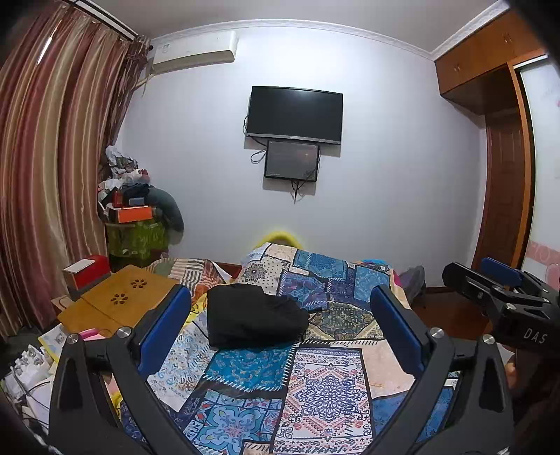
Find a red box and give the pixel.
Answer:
(85, 271)

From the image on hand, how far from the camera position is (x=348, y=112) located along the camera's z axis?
1.487 meters

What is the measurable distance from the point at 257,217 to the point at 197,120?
968mm

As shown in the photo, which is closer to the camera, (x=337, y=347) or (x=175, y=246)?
(x=337, y=347)

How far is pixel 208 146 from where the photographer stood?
159.3 cm

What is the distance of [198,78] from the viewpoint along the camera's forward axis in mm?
1464

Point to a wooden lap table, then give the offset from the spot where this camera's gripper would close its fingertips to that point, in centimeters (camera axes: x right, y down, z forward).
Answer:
[115, 301], offset (-63.3, 25.5, 47.2)

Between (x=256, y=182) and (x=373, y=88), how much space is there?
1.293m

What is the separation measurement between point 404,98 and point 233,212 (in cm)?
180.8

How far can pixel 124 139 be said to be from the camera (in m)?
1.584

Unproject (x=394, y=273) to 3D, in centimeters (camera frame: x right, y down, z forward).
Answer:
(59.6, 25.1, 99.4)

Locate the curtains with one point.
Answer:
(52,157)

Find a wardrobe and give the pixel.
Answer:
[504, 157]

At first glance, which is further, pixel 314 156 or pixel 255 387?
pixel 314 156

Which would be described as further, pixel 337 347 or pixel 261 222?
pixel 261 222

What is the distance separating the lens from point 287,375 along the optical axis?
1.285ft

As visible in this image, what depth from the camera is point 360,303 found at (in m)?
0.796

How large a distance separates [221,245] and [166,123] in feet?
3.978

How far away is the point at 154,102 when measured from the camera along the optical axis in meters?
1.510

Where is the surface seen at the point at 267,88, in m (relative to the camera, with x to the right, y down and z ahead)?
(-0.103, -1.068, 1.424)

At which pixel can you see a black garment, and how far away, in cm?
(253,316), 55.0 cm

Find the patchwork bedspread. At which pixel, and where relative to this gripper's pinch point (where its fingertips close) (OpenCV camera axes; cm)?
(325, 381), offset (9.5, 29.7, 23.1)

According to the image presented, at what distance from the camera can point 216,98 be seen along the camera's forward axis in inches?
59.11
